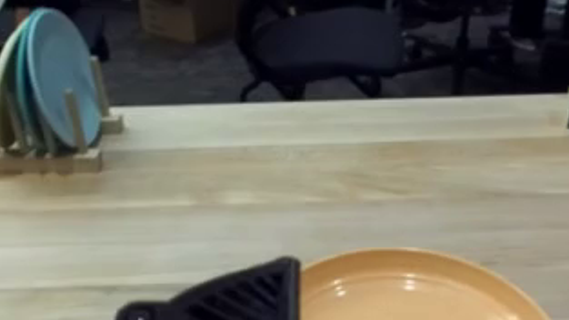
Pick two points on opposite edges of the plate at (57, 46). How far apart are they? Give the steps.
True size ~ 11.6 cm
Edge pixels: (50, 10), (73, 146)
Size in pixels = sqrt((73 - 50)**2 + (146 - 10)**2) = 138 px
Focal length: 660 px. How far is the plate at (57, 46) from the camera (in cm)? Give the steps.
Depth = focal length * true size / size in pixels = 660 * 11.6 / 138 = 55.5 cm
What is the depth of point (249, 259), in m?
0.47
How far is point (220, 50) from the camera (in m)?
3.05
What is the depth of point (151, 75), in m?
2.83
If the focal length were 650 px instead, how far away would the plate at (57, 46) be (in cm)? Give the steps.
Depth = focal length * true size / size in pixels = 650 * 11.6 / 138 = 54.6 cm
